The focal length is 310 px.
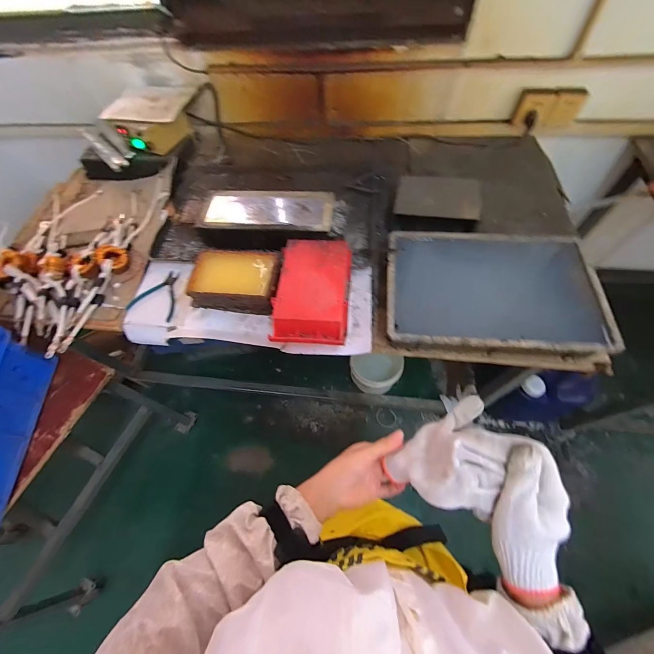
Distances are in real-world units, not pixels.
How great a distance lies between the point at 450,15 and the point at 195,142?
0.858 m

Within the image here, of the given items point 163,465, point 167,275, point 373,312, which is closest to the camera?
point 373,312

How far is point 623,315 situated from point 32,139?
10.013 ft

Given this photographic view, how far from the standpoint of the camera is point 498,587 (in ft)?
1.033

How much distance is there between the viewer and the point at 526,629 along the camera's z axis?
0.252 meters

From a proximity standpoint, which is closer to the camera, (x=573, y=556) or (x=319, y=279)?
(x=319, y=279)

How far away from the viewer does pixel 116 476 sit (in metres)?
1.301

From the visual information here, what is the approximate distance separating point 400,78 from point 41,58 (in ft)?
4.244

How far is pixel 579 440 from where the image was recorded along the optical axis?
1311mm

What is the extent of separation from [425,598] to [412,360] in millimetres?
1215

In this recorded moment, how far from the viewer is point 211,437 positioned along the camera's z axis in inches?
56.69

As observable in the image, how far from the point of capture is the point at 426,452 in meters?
0.381

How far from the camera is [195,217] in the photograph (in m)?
0.825

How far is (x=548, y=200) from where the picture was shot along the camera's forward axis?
0.853m

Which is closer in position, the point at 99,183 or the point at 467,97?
the point at 467,97

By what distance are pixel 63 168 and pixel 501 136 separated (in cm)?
181.4

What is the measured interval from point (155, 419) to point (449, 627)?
1.470 metres

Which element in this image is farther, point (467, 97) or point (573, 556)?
point (573, 556)

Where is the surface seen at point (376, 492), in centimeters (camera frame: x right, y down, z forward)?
(6.6, 22.4, 41.7)

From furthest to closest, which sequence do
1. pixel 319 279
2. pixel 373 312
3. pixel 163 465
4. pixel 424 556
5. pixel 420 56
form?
pixel 163 465 > pixel 420 56 > pixel 373 312 > pixel 319 279 > pixel 424 556

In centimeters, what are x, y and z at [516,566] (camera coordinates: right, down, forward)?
(17.7, 22.3, 28.8)

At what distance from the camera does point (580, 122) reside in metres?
0.970

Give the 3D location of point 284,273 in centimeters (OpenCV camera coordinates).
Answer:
(-9.0, -11.2, 65.1)
